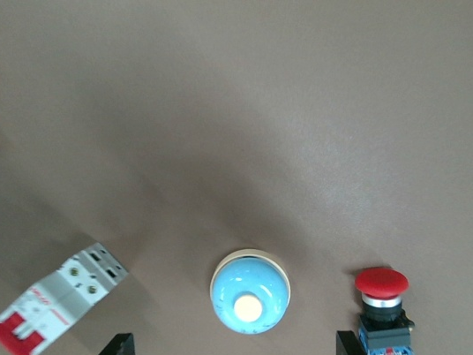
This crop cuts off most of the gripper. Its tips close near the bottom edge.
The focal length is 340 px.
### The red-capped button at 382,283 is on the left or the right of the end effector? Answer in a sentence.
In this image, the red-capped button at 382,283 sits on the gripper's right.

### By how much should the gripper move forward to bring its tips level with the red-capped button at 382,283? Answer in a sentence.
Depth-wise, along the approach, the red-capped button at 382,283 lies in front of the fingers by 86 mm.

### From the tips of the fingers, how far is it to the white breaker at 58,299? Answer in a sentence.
Measured from the fingertips, the white breaker at 58,299 is 135 mm away.

